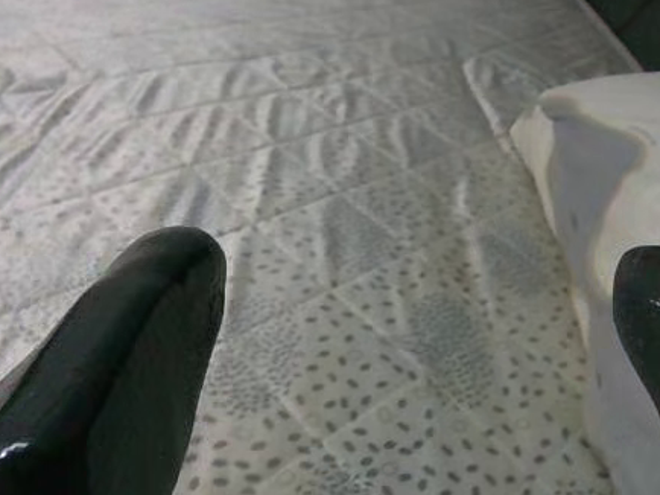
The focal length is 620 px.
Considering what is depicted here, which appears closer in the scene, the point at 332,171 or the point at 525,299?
the point at 525,299

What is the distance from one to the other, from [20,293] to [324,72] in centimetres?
46.5

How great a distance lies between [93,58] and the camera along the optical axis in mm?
709

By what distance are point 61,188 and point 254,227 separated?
162 millimetres

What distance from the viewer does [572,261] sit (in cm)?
49.1

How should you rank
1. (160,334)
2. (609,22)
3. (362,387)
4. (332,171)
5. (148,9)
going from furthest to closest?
(609,22) → (148,9) → (332,171) → (362,387) → (160,334)

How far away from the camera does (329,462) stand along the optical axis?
1.229ft

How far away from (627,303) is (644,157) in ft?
1.422

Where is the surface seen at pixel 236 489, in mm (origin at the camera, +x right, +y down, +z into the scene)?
(-51, 135, 355)

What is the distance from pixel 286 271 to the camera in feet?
1.616

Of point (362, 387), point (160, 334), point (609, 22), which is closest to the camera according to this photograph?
point (160, 334)

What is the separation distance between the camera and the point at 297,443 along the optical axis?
380 millimetres

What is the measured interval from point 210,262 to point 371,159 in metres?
0.554

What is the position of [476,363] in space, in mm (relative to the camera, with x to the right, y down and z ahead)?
(109, 86, 452)

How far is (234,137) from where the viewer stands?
0.629 metres

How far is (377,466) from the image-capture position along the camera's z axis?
37.6 cm

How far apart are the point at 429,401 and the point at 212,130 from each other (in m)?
0.360

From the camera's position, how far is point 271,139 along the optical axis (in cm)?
63.7

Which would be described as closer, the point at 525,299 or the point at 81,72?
the point at 525,299

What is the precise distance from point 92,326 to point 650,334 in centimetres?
7.6

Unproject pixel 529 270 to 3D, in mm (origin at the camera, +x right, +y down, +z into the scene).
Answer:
(181, 21, 544)

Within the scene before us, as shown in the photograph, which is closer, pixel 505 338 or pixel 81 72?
pixel 505 338

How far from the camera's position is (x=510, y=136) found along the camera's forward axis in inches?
28.47
